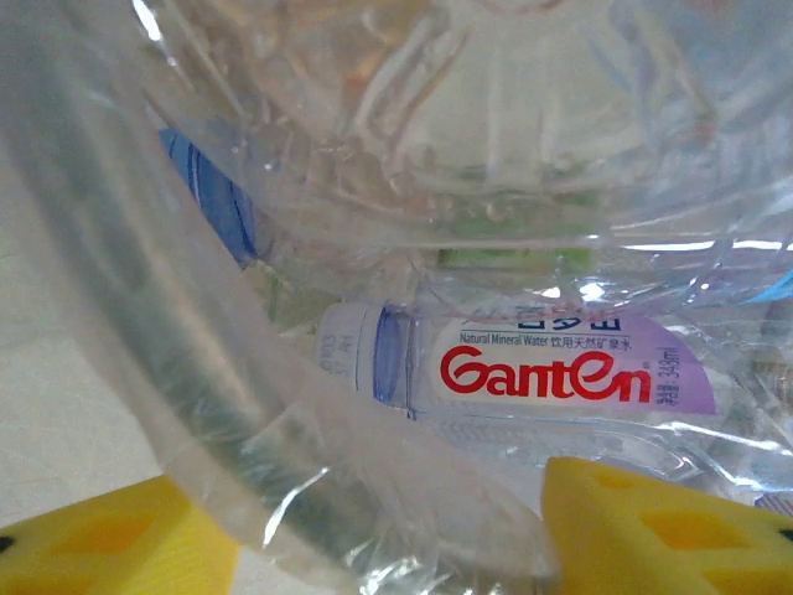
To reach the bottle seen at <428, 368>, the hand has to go right.
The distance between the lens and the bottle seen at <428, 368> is 144 mm.
